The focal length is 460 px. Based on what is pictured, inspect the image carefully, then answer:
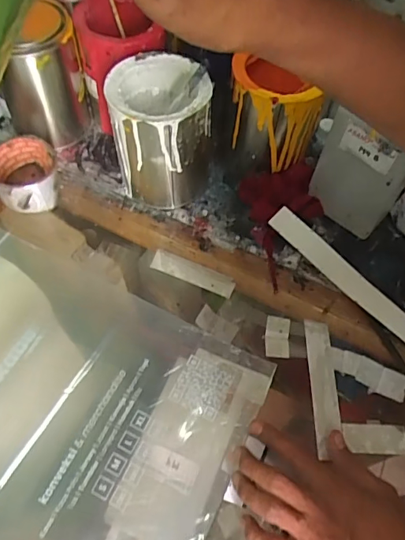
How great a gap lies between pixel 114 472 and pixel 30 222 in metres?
0.346

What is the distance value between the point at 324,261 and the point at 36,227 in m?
0.381

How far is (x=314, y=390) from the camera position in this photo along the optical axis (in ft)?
1.535

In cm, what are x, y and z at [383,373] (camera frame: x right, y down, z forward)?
(18.9, 10.8, 47.3)

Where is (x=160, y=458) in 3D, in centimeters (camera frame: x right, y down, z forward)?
(-4.6, 20.5, 50.1)

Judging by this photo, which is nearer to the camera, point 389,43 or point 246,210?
point 389,43

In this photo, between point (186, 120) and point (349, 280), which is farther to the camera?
point (349, 280)

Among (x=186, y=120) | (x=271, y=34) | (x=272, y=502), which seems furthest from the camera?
(x=186, y=120)

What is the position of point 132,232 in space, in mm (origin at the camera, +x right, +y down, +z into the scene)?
(-85, -46, 554)

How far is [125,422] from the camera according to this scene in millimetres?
438

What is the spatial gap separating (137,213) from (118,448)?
0.268 m

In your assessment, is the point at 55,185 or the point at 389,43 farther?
the point at 55,185

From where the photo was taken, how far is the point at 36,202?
0.536 m

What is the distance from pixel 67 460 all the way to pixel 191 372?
0.139 metres

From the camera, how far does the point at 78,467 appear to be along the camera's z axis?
1.372 feet

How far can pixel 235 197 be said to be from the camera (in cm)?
55.3

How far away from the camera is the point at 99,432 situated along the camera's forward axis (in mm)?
437

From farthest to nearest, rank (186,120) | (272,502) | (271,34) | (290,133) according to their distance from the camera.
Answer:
1. (290,133)
2. (186,120)
3. (272,502)
4. (271,34)

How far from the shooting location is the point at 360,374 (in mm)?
473

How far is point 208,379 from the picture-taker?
463 millimetres

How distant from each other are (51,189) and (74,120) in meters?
0.117

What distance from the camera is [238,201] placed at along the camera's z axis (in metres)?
0.554

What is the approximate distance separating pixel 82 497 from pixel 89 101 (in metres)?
0.471
